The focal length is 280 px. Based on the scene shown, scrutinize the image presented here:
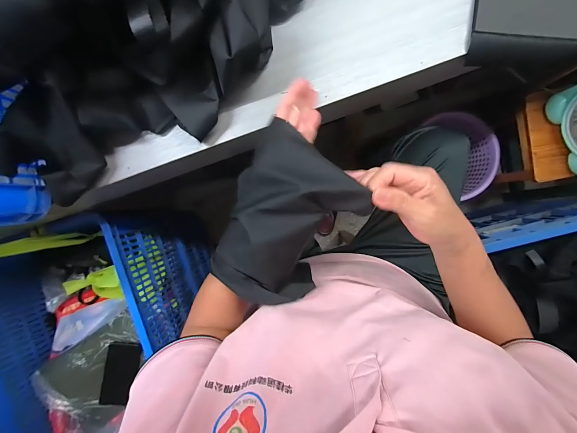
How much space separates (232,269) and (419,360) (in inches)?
8.91

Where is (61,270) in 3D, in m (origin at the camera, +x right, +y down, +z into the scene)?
(-0.698, 0.167, 0.873)

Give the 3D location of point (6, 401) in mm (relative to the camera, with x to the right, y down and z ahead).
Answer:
(-680, 449, 685)

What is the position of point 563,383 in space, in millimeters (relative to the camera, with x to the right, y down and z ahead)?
(268, 163, 276)

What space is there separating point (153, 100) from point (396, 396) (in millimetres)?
472

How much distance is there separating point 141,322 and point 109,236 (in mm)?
203

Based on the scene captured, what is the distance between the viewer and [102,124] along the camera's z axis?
418 mm

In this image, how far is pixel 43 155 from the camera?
0.424 metres

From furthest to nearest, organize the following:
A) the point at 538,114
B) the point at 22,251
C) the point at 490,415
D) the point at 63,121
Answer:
the point at 538,114 → the point at 22,251 → the point at 63,121 → the point at 490,415

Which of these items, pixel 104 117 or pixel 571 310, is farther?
pixel 571 310

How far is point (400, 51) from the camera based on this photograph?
43.2cm

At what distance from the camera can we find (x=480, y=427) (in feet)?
0.680

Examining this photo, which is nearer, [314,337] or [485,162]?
[314,337]

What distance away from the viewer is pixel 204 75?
40.3 centimetres

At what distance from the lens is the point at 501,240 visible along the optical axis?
71.2cm

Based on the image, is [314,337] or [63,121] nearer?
[314,337]

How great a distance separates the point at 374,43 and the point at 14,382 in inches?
42.77

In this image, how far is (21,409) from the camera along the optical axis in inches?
27.94

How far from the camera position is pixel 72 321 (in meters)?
0.781

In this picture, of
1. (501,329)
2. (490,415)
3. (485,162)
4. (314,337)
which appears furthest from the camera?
(485,162)

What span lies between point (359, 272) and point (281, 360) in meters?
0.223

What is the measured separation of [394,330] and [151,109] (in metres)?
0.449

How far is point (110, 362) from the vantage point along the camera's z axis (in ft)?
2.446
